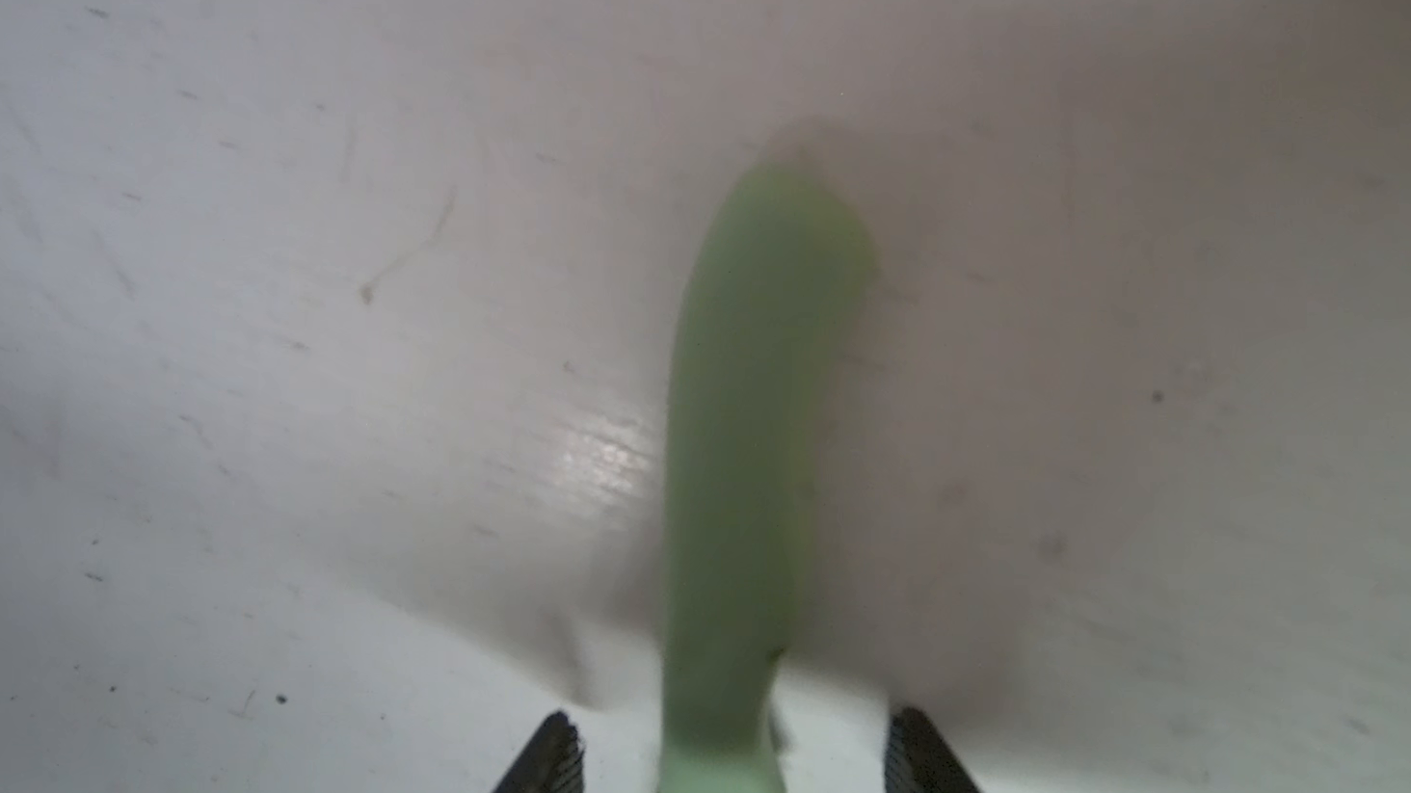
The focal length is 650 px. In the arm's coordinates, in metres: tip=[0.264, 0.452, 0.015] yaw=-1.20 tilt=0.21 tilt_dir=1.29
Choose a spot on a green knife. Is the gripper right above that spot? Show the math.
Green knife: pixel (782, 275)
Going straight down, the gripper lands at: (727, 742)
Error right in the image ~ 0.006 m
Error up in the image ~ 0.065 m
Image right, in the arm's axes = (cos(yaw), sin(yaw)) = (cos(-1.20), sin(-1.20)) = (0.362, -0.932)
Image up, in the arm's axes = (-sin(yaw), cos(yaw)) = (0.932, 0.362)
Move = error right * image right + error up * image up = 0.006 * (0.362, -0.932) + 0.065 * (0.932, 0.362) = (0.063, 0.018) m
New position = tip + move = (0.264, 0.452) + (0.063, 0.018) = (0.327, 0.470) m
Length of the move = sqrt(0.063**2 + 0.018**2) = 0.066 m
Lined up (within 0.02 m)? 0.066 >= 0.02, so no
